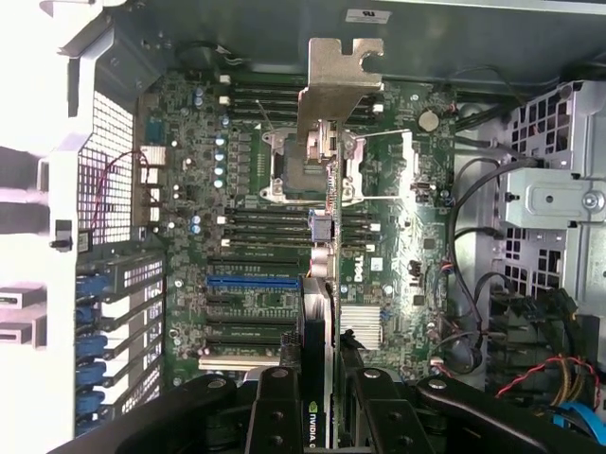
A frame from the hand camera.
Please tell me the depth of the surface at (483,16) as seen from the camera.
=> 24.8 cm
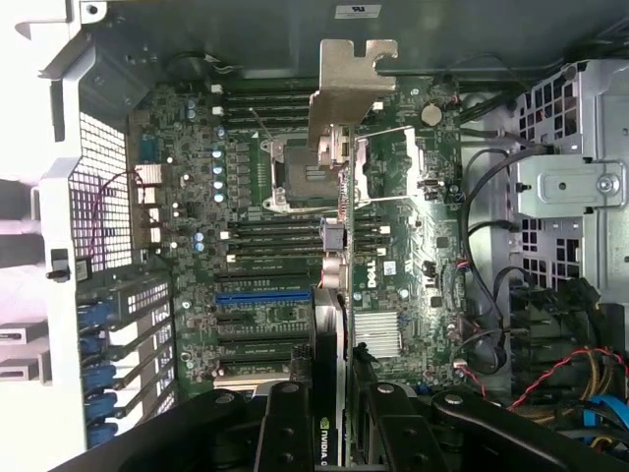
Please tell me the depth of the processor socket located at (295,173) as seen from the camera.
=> 36.8 cm
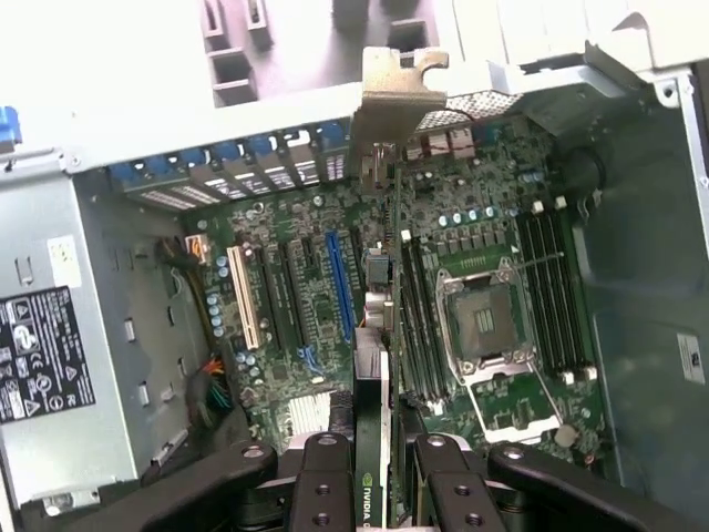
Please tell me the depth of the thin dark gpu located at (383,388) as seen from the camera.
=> 13.0 cm
